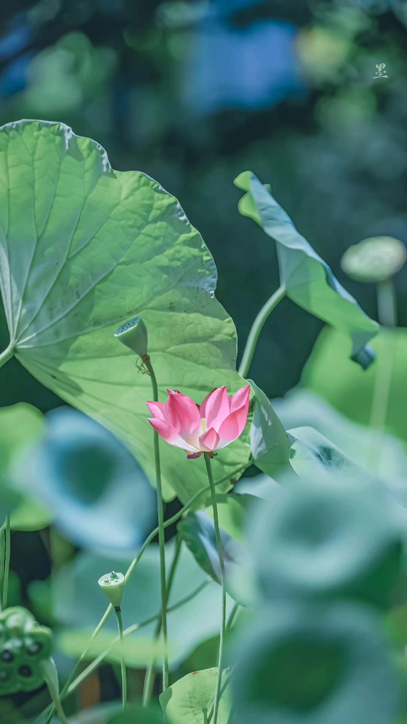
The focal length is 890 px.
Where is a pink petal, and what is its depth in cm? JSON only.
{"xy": [170, 434], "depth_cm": 128.7}
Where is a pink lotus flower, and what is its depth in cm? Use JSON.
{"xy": [201, 420], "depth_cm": 132.9}
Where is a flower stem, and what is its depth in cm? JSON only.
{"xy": [162, 534], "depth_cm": 135.2}
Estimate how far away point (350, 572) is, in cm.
103.0
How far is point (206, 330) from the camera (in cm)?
155.0
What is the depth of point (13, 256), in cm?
158.9
